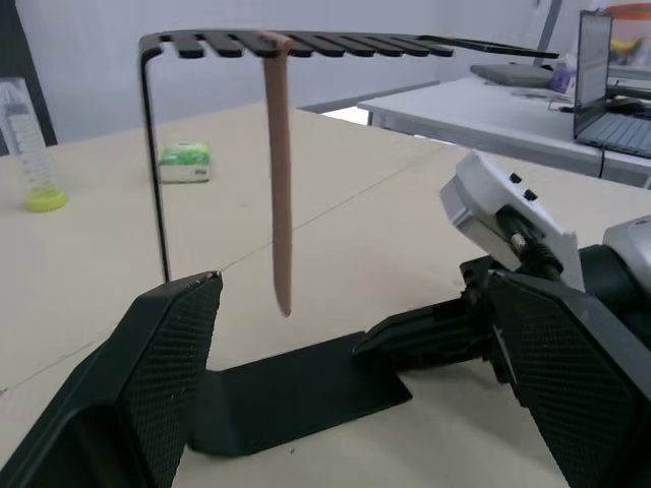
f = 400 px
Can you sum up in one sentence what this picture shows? A brown strip hangs from a slotted black stand on a pale table, with robot gripper parts in the foreground and another table with a laptop behind.
Range to the spot at (30,194)? Measure in cm. A rough figure will do. Reply in plain English. It's about 42 cm away.
If I drew a straight line from the spot at (191,156) to the spot at (385,108), how long would it be? Measure in cm. A rough figure will do. Reply in plain English. I get 64 cm.
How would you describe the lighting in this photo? The scene is brightly and fairly evenly lit.
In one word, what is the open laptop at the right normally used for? Computing
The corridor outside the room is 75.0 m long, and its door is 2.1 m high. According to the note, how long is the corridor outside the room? 75.0 m
